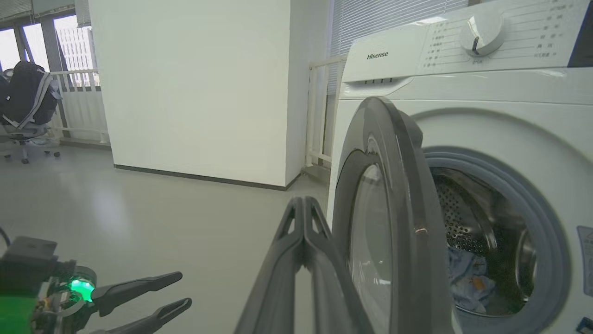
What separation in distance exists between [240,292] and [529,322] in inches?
29.57

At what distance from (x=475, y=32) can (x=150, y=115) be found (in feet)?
6.38

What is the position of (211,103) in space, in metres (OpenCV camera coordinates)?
(-0.568, -0.427, 1.559)

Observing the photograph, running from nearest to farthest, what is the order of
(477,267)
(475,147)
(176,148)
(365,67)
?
1. (475,147)
2. (365,67)
3. (477,267)
4. (176,148)

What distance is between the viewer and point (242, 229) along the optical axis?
1141mm

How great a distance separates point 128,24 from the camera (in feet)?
4.98

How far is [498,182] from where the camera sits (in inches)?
11.39

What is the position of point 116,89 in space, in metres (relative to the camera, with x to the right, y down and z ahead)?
(-1.335, -0.573, 1.674)

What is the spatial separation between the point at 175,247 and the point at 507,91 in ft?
3.86

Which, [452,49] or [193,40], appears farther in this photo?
[193,40]

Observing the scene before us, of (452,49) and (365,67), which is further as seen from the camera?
(365,67)

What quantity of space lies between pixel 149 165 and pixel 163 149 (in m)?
0.20

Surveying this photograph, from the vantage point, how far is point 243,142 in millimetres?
1594

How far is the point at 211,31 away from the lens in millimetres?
1418

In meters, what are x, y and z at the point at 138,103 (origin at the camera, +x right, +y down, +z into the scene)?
(-1.162, -0.462, 1.679)

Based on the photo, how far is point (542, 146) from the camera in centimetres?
24.7

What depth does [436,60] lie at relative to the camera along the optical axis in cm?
28.9

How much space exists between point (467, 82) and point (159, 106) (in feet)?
6.10

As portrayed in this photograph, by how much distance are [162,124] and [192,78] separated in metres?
0.43

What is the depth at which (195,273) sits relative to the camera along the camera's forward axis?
0.87m

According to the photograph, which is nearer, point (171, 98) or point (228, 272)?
point (228, 272)

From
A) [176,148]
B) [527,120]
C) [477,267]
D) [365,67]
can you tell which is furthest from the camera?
[176,148]

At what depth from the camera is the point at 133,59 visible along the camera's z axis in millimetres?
1580
